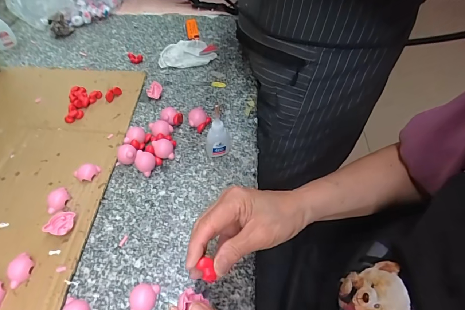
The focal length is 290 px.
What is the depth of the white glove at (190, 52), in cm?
57.3
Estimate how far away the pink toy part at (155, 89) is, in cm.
51.8
